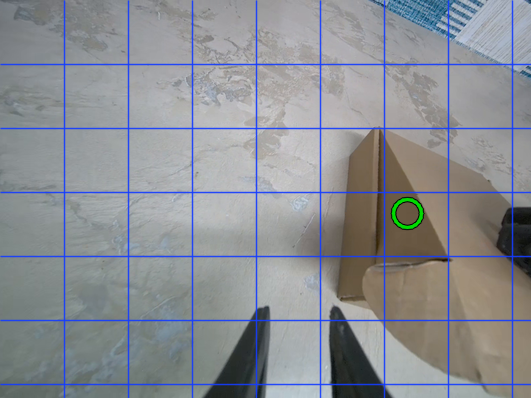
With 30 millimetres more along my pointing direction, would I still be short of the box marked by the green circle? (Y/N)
Y.
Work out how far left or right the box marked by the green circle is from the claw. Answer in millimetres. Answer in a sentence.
The side-to-side move that centers the gripper on the box marked by the green circle is 77 millimetres right.
